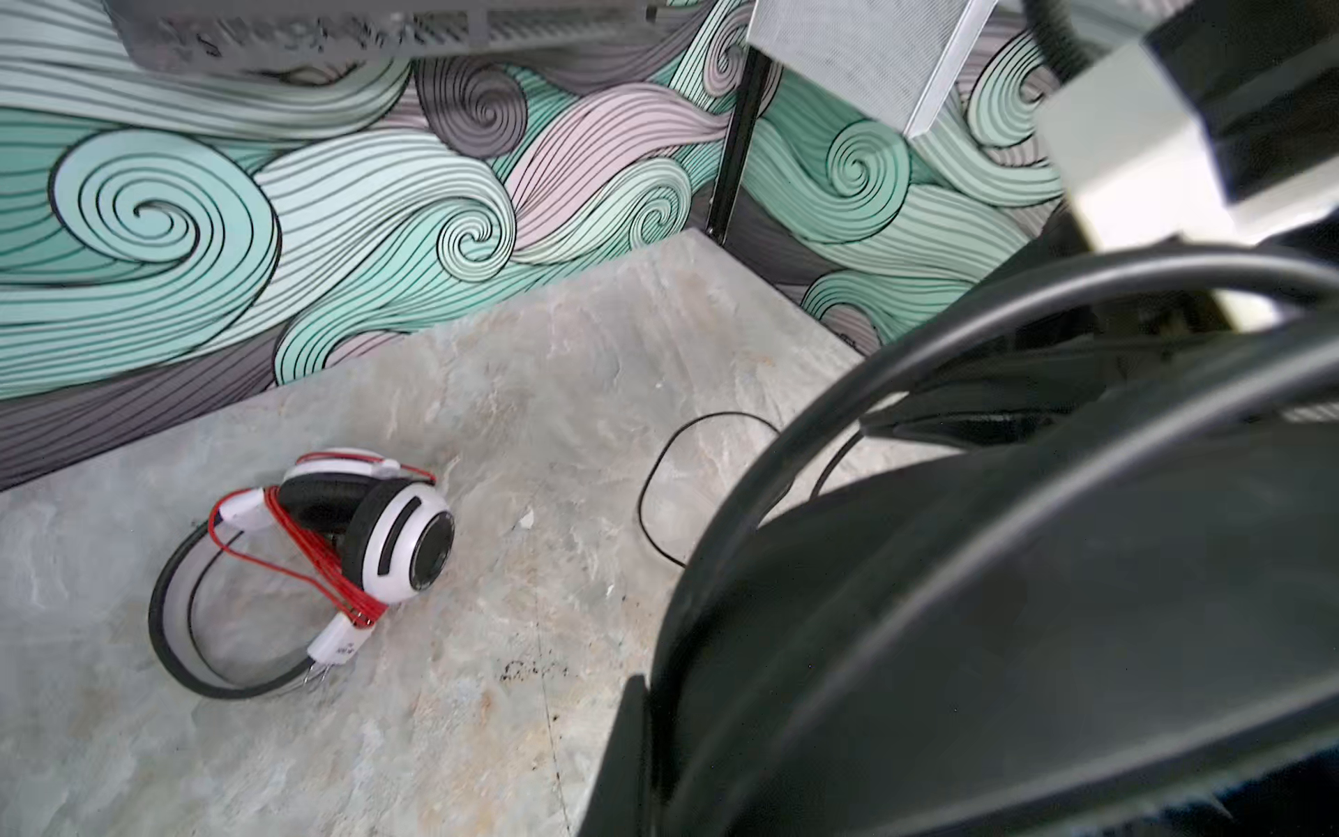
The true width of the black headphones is sixteen centimetres.
